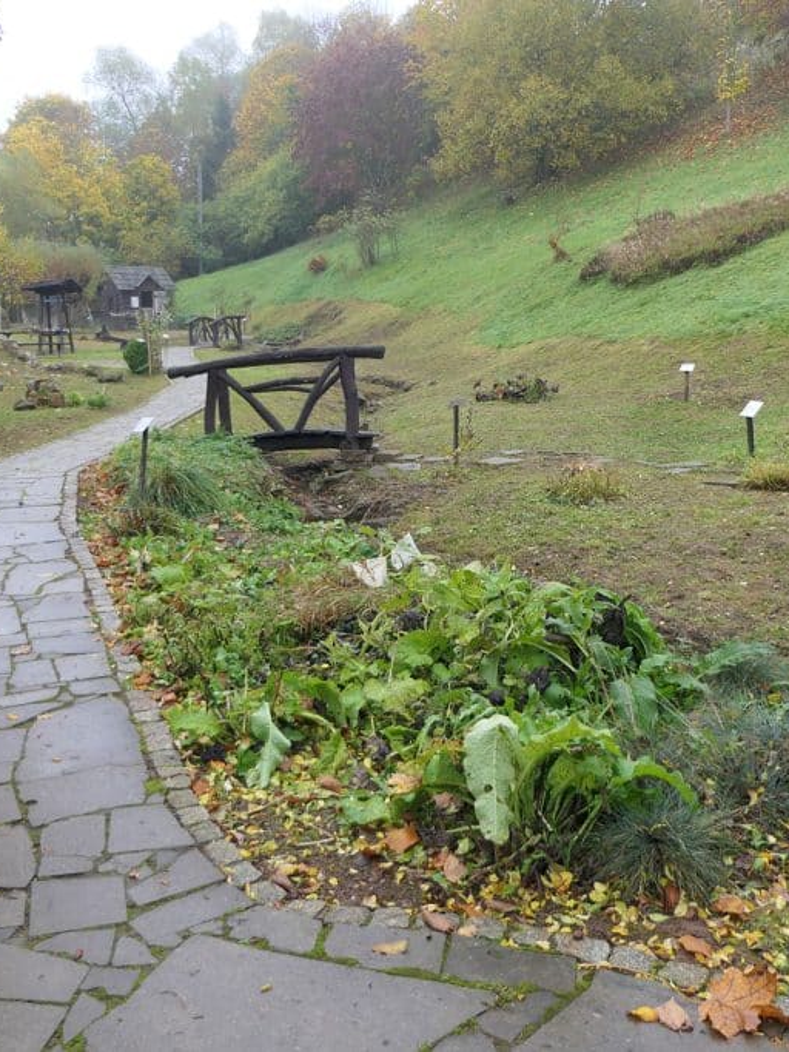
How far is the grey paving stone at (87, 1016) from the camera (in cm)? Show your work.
Opposite edges: (104, 996), (65, 1039)
Physical size ≈ 16.1 cm
Size in pixels = √((104 - 65)² + (1039 - 996)²) = 58 px
Focal length ≈ 930 px
Depth = focal length · physical size / size in pixels = 930 · 16.1 / 58 = 258.2 cm
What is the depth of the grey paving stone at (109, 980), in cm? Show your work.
Opposite edges: (86, 976), (139, 981)
Physical size ≈ 15.6 cm
Size in pixels = √((139 - 86)² + (981 - 976)²) = 53 px
Depth = focal length · physical size / size in pixels = 930 · 15.6 / 53 = 273.7 cm
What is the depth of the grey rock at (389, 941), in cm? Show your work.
Opposite edges: (325, 942), (444, 953)
Physical size ≈ 37.0 cm
Size in pixels = √((444 - 325)² + (953 - 942)²) = 120 px
Depth = focal length · physical size / size in pixels = 930 · 37.0 / 120 = 286.8 cm
